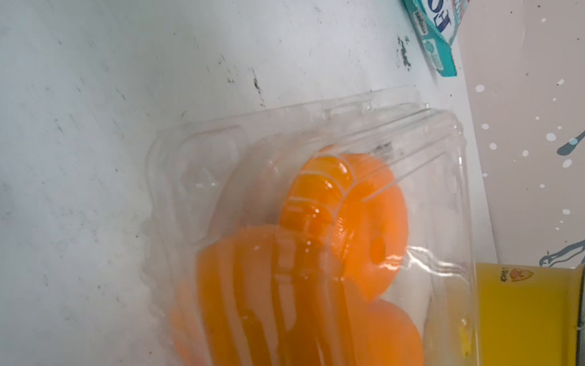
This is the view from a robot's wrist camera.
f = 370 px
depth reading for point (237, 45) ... 18.9 cm
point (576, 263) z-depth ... 49.2 cm
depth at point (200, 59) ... 17.4 cm
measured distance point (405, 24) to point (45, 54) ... 27.3 cm
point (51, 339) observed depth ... 12.9 cm
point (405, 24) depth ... 31.9 cm
